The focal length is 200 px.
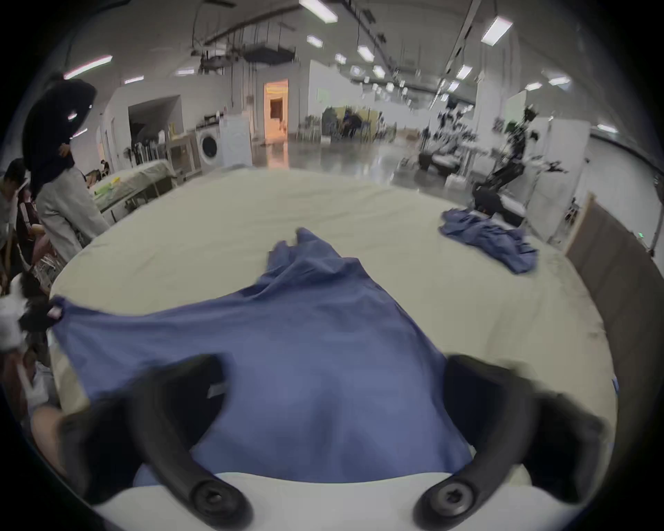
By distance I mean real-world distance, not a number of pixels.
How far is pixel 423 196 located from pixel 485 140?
17.880ft

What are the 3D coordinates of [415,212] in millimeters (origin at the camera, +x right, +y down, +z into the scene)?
(261, -167, 568)

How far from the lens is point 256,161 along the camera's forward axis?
3.088m

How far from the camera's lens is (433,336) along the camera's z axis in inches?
9.73

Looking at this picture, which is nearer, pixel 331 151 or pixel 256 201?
pixel 256 201

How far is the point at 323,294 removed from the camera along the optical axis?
0.297 meters

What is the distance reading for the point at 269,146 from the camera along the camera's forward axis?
464.9cm

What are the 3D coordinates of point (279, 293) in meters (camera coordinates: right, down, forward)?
(-0.078, 0.041, 0.287)

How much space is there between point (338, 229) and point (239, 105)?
321.17 inches

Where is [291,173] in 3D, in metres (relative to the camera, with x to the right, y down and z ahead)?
(-0.185, -0.420, 0.818)

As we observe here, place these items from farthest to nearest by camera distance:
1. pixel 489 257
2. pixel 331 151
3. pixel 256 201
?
pixel 331 151, pixel 256 201, pixel 489 257

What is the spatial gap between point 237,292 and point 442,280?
1.186 ft

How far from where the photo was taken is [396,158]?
3961 millimetres

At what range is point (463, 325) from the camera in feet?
0.852

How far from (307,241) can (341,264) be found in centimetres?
8.5

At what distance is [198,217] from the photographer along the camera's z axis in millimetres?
480

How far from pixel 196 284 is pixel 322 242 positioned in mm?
243

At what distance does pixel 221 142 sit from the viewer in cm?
195.5

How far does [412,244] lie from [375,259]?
11.6cm

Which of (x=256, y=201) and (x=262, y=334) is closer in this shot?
(x=262, y=334)

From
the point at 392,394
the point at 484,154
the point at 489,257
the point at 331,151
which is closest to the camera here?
the point at 392,394

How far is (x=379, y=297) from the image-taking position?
29.5cm

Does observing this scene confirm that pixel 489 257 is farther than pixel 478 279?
Yes
